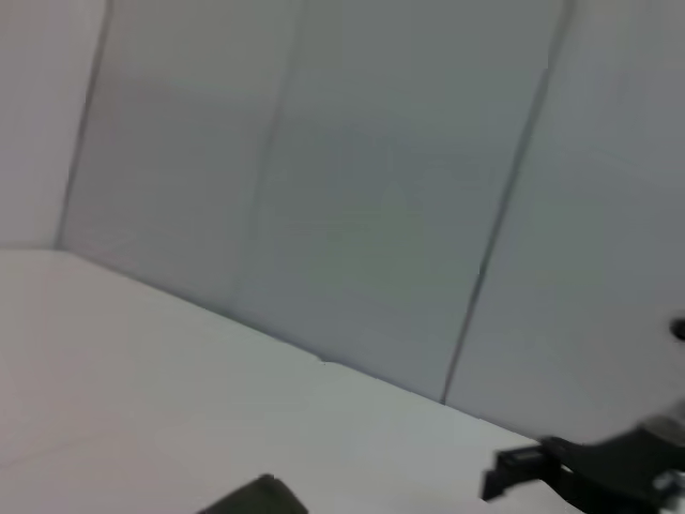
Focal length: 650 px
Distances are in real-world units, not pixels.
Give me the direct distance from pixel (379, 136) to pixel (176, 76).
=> Roughly 37.6 cm
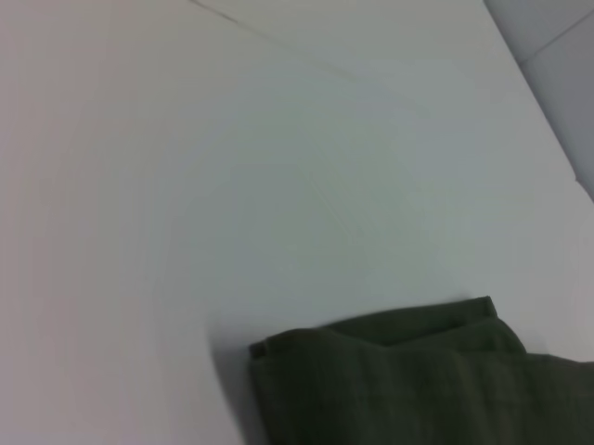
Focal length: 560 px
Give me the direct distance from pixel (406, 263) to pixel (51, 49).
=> Roughly 21.2 cm
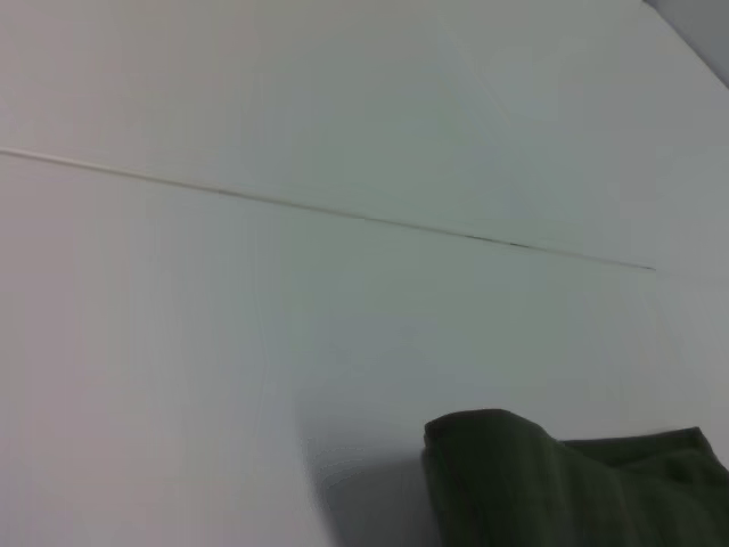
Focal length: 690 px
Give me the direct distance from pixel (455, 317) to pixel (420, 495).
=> Roughly 10.0 cm
